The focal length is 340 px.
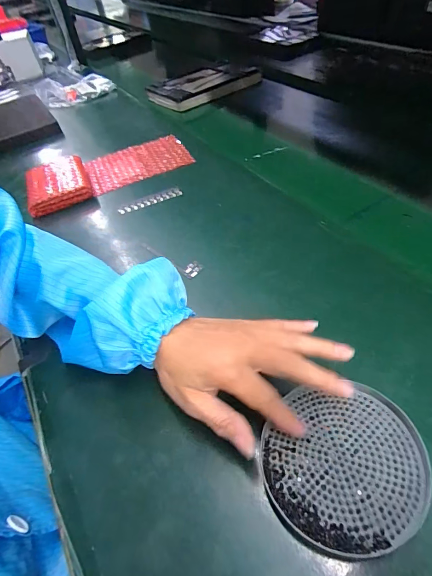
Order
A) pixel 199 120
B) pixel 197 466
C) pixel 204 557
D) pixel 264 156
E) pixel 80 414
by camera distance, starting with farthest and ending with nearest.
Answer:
pixel 199 120
pixel 264 156
pixel 80 414
pixel 197 466
pixel 204 557

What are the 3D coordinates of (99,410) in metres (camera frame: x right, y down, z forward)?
(-0.104, 0.110, 0.312)

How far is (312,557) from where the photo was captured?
0.224 meters

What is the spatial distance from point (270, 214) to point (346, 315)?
0.623 feet

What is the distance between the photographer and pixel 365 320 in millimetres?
325

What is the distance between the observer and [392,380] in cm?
28.4

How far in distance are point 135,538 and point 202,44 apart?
1516 millimetres

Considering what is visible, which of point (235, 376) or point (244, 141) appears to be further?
point (244, 141)

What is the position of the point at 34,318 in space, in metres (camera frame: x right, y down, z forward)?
(-0.177, 0.030, 0.340)

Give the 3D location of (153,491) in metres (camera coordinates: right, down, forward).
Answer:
(-0.048, 0.156, 0.266)

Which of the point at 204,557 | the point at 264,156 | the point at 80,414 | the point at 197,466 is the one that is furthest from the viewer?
the point at 264,156

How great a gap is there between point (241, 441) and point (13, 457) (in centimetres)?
20.9

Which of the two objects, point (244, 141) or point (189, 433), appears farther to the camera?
point (244, 141)

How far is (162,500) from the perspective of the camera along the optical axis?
0.261 meters

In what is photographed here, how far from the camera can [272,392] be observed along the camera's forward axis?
25.1 centimetres

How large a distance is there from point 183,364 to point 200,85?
726 mm

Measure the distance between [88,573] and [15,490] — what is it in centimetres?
11.9

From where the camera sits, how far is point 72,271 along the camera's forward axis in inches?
12.08

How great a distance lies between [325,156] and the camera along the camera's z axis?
55.3cm

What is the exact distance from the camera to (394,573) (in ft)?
0.691

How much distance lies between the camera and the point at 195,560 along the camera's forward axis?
236 mm

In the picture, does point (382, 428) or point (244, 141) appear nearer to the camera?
point (382, 428)

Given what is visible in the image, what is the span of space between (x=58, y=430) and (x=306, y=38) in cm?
108.5
